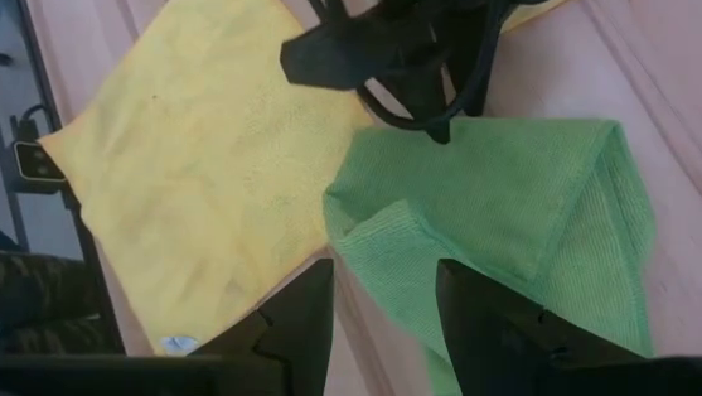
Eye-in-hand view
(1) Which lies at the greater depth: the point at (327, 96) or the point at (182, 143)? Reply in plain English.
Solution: As for the point at (327, 96) and the point at (182, 143), the farther away is the point at (182, 143).
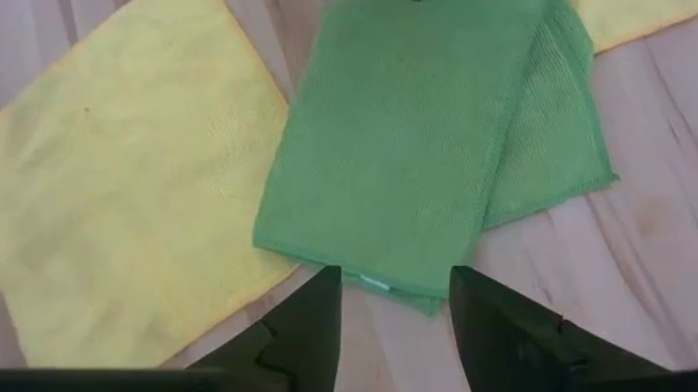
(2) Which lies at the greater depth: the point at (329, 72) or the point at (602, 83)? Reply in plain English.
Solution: As for the point at (329, 72) and the point at (602, 83), the farther away is the point at (329, 72).
